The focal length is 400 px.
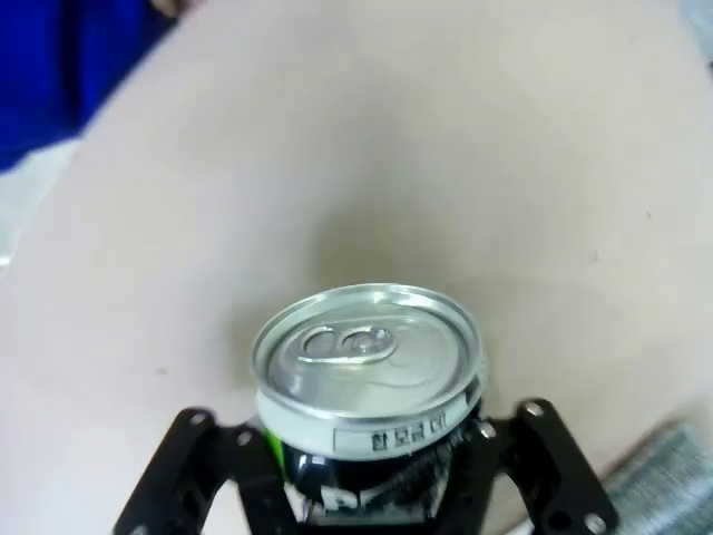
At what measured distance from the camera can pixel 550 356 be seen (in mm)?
163

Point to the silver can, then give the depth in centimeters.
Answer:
[368,385], 9.9 centimeters

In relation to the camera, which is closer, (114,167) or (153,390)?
(114,167)

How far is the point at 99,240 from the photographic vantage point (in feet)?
0.480

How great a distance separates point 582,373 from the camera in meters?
0.166

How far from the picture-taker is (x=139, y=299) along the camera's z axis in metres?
0.153

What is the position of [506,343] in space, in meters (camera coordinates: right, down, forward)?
(0.063, 0.029, 0.160)

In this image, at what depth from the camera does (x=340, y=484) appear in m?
0.090

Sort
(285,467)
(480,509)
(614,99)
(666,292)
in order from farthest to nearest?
1. (666,292)
2. (614,99)
3. (285,467)
4. (480,509)

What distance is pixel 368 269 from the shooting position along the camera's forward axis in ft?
0.496

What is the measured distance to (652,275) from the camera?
0.507ft

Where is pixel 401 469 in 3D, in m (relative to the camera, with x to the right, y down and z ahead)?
(0.011, 0.048, 0.092)

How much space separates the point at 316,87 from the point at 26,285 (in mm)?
165

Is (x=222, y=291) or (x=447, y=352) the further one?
(x=222, y=291)

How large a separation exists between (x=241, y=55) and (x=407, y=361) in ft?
0.397

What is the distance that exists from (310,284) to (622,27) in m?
0.177

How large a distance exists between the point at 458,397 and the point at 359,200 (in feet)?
0.258

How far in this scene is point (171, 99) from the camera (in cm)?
13.3
